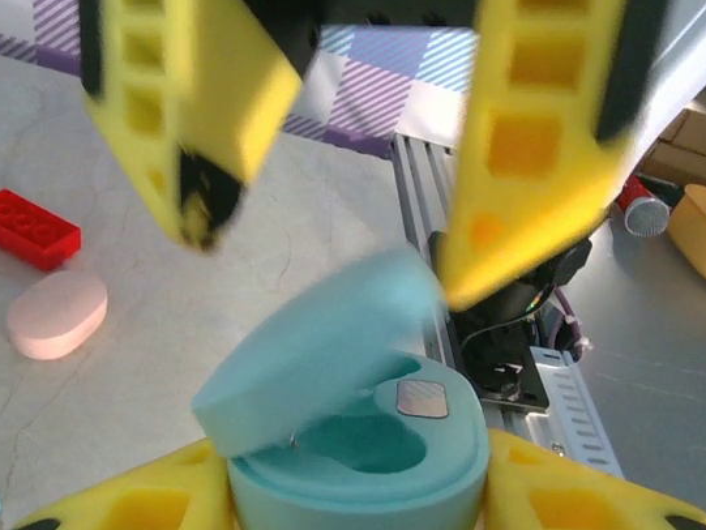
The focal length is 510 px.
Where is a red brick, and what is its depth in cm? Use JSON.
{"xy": [22, 227], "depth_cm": 33.6}
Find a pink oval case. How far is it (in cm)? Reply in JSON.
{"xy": [56, 313], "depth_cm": 29.6}
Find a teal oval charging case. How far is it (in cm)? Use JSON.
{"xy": [376, 490], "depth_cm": 6.1}
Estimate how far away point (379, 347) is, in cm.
6.4
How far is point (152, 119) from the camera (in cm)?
11.0
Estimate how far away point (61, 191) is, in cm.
40.6
